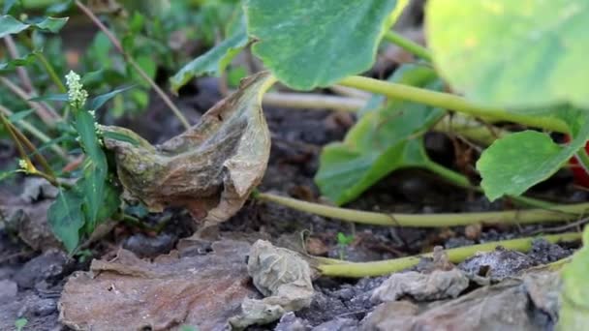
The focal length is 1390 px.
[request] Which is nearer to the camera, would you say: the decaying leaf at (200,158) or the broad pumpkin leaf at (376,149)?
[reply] The decaying leaf.
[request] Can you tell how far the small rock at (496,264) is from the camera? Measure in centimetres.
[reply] 87.7 cm.
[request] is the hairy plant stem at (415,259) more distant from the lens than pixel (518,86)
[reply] Yes.
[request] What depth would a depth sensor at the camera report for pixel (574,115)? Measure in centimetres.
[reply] 89.9 cm.
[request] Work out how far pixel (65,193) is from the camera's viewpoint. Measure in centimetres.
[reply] 95.1 cm.
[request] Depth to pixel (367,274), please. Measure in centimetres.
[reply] 93.4 cm.
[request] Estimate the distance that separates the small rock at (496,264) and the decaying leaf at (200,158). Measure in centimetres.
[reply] 21.7 cm.
